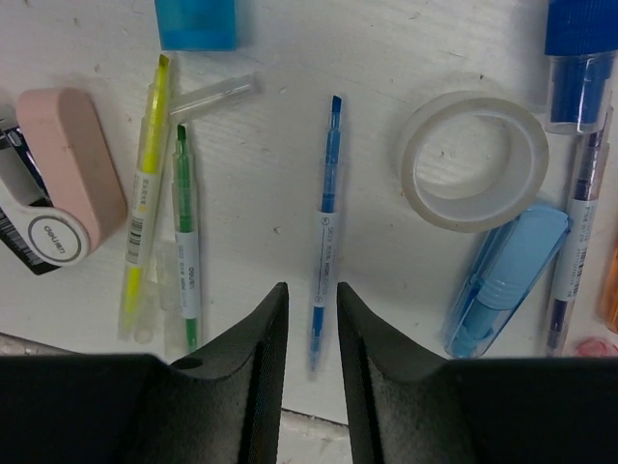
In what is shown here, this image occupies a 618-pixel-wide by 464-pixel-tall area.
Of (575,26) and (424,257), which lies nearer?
(575,26)

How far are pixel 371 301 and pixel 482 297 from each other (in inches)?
1.97

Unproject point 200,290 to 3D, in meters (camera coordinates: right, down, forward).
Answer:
(-0.058, 0.026, 0.190)

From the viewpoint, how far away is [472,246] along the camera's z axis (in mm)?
167

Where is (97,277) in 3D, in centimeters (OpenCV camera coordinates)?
(-11.0, 2.0, 18.9)

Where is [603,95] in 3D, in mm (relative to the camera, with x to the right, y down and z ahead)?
(91, -45, 120)

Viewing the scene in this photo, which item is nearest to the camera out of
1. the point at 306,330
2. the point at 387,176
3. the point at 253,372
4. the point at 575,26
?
the point at 253,372

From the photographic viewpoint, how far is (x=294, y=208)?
0.165 metres

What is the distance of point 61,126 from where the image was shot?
0.133 metres

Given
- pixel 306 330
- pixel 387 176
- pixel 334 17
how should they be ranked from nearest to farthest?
1. pixel 334 17
2. pixel 387 176
3. pixel 306 330

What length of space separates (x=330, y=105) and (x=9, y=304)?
20.0 cm

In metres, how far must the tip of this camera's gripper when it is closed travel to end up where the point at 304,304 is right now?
0.042

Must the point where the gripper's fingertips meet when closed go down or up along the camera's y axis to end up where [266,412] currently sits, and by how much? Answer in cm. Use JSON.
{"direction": "down", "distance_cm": 2.2}

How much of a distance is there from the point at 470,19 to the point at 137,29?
118mm

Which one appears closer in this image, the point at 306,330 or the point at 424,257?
the point at 424,257

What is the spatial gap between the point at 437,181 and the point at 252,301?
104 mm

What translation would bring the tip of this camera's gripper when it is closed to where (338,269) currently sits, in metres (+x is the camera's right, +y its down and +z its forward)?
(0.012, -0.003, 0.028)

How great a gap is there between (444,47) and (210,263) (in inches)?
5.26

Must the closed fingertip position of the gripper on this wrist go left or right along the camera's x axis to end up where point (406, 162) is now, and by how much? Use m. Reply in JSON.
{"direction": "right", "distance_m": 0.033}

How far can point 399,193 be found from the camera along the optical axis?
0.521ft

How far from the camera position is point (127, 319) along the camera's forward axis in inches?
7.73

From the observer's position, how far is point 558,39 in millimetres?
113

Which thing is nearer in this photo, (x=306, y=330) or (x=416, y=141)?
(x=416, y=141)

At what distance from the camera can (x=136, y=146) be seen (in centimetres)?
15.9

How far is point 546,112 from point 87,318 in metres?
0.232

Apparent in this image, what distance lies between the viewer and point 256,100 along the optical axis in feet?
0.477

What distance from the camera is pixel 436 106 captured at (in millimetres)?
130
